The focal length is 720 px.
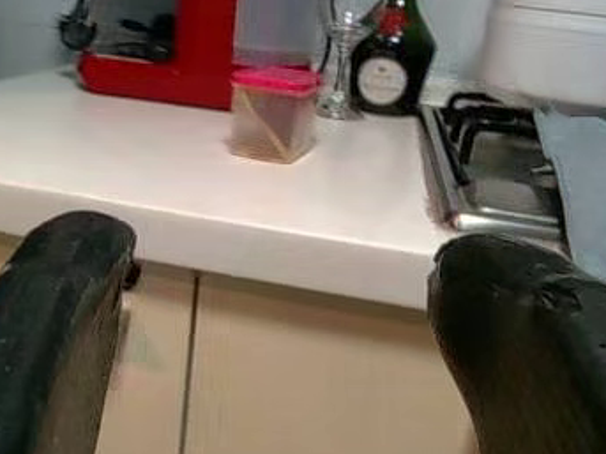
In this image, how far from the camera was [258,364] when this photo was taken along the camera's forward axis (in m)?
0.45

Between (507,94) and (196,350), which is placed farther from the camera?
(507,94)

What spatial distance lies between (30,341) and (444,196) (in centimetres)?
43.0

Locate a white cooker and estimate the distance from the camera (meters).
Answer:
[603, 7], 0.647 meters

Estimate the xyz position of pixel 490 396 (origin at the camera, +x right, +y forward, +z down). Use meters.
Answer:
(0.022, 0.090, 0.020)

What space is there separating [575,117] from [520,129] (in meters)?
0.07

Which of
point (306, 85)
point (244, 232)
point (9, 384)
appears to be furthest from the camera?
point (306, 85)

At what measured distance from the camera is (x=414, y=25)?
0.82m

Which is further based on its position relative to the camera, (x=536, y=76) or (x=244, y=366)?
(x=536, y=76)

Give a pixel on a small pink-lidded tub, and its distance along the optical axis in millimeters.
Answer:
[274, 113], 541 millimeters

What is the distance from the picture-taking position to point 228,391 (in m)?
0.46

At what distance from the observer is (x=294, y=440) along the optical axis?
0.46 metres

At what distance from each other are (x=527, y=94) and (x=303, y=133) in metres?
0.25

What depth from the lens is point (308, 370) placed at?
44.3 cm

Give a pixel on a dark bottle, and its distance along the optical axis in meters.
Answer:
[394, 32], 0.811 meters

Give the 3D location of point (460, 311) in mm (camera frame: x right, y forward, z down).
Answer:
(20, 97, 11)

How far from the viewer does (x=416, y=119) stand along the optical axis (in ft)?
2.77

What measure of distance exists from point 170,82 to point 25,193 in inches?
14.03

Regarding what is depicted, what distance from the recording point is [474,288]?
0.305ft

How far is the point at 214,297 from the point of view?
43.3cm
